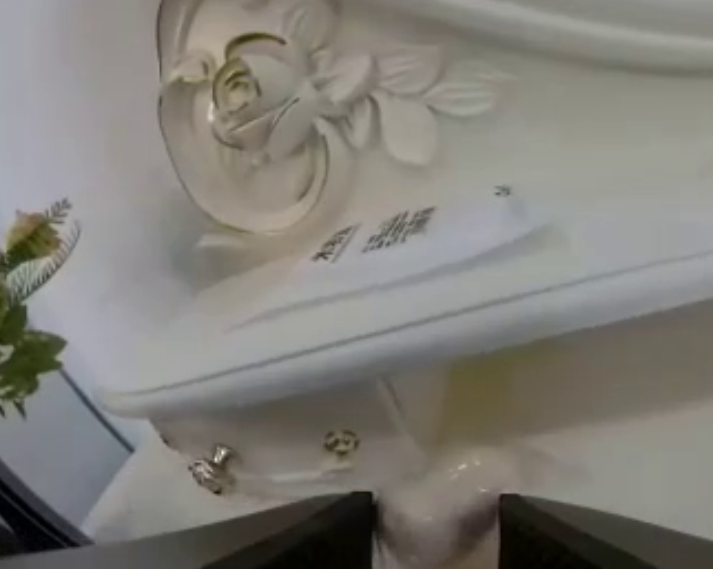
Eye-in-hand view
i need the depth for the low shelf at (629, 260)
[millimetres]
Its depth is about 62 millimetres.
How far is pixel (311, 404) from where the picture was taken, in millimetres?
Roughly 120 millimetres from the viewpoint.
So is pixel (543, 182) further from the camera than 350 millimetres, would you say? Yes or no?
no
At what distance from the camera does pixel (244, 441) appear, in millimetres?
The depth is 138 millimetres.
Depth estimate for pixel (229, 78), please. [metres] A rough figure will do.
Around 0.18 metres.
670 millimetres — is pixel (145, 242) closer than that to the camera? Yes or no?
yes
